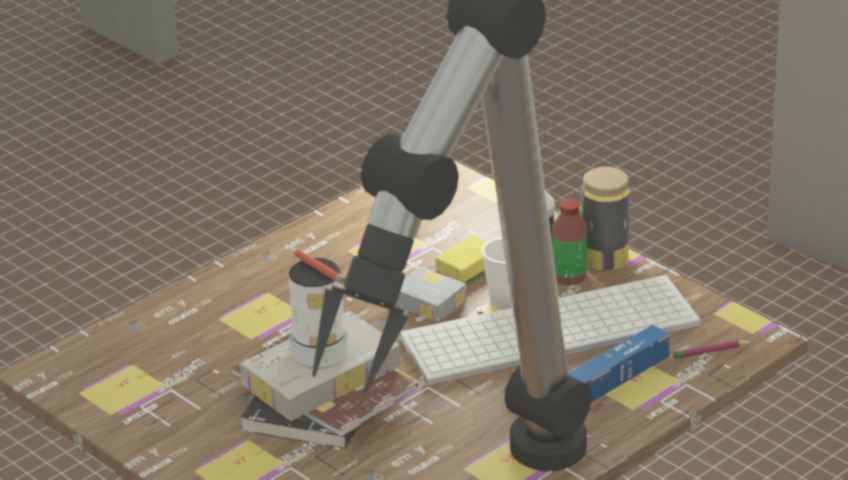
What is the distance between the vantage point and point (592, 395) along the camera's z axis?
357.7cm

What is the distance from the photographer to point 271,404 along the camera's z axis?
3536 millimetres

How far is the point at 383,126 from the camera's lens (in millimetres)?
5597

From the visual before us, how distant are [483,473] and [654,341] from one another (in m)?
0.360

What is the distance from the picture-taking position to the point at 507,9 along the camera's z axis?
117.62 inches

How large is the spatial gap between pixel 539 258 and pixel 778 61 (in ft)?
5.889

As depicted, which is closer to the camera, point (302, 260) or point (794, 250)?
point (302, 260)

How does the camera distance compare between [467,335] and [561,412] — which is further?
[467,335]

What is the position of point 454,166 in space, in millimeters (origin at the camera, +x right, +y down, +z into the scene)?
(37, -90, 3046)

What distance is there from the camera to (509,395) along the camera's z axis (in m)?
3.437

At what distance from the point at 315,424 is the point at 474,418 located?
0.230m

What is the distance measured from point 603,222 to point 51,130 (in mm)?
2138

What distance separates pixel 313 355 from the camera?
3.531m

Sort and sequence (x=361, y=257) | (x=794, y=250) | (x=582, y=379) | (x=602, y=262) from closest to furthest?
(x=361, y=257), (x=582, y=379), (x=602, y=262), (x=794, y=250)

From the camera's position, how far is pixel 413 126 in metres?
3.037

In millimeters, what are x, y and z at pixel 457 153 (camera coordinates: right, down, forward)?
(74, -191, 5487)

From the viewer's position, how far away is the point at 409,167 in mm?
3015
